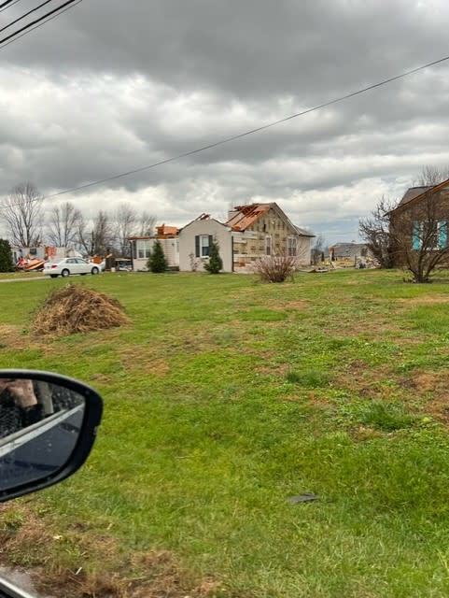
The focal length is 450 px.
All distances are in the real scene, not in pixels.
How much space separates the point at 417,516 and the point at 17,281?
31892 millimetres

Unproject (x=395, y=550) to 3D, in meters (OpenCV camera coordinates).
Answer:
(0.93, 1.37, 2.46)

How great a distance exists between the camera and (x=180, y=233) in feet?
125

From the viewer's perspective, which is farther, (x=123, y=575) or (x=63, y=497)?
(x=63, y=497)

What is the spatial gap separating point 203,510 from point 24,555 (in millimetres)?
1064

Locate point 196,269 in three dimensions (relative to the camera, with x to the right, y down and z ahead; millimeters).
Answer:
(-2285, -2400, 36938)

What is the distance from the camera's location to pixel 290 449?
12.4 ft

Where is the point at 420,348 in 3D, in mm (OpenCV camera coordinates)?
(2588, 647, 5977)

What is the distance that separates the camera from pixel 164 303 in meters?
13.0

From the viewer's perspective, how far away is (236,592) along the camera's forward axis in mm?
2102

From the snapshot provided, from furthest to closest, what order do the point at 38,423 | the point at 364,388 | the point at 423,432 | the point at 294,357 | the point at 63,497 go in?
1. the point at 294,357
2. the point at 364,388
3. the point at 423,432
4. the point at 63,497
5. the point at 38,423

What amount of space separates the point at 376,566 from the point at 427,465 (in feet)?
4.12

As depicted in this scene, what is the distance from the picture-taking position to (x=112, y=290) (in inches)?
828

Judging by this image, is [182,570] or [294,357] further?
[294,357]

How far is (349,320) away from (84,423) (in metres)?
6.94

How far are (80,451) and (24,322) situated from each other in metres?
10.5

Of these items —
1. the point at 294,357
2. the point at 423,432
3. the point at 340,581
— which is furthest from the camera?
the point at 294,357

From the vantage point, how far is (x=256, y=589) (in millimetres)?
2115

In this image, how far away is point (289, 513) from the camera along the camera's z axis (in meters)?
2.89

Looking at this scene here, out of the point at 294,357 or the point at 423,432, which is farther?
the point at 294,357

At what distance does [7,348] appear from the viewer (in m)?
8.41

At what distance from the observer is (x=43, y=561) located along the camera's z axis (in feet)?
7.79

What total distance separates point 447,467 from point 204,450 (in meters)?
1.90
